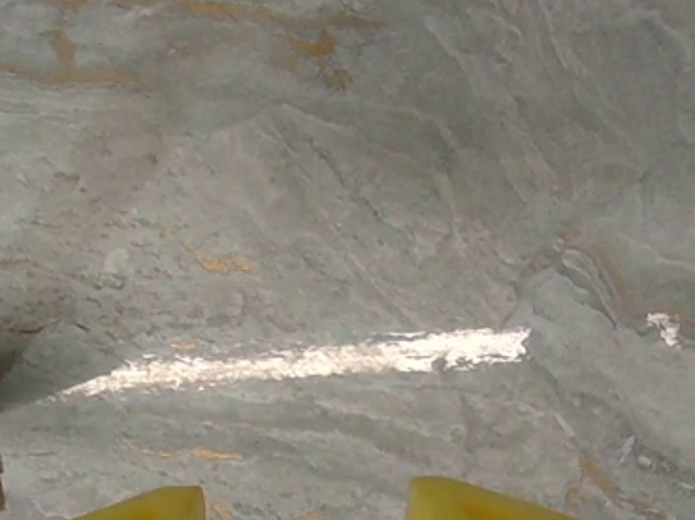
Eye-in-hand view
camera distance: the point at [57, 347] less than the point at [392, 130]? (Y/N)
N

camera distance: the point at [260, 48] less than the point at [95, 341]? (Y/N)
Y

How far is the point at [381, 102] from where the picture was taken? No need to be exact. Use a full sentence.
Relative to the camera, the point at [381, 102] sits at a depth of 14 centimeters.

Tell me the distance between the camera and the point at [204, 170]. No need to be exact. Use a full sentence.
The distance between the camera and the point at [204, 170] comes out to 15 centimeters.

